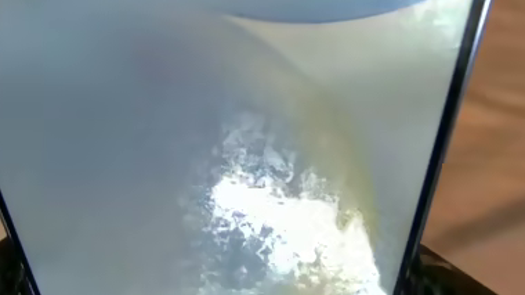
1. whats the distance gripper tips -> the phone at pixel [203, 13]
0.059 meters.
